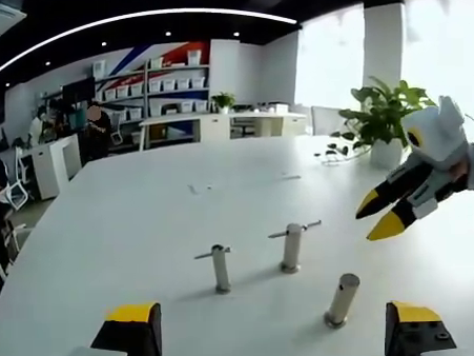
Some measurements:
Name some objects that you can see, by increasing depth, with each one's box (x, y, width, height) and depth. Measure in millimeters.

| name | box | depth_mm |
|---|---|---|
| metal cylinder post | [324, 273, 35, 56] | 204 |
| green potted plant | [327, 77, 108, 93] | 700 |
| white desk | [140, 112, 167, 39] | 2725 |
| green potted plant | [211, 93, 24, 21] | 3005 |
| white storage bin | [148, 79, 13, 14] | 3929 |
| white storage bin | [187, 50, 15, 16] | 4010 |
| white storage bin | [177, 78, 13, 12] | 4178 |

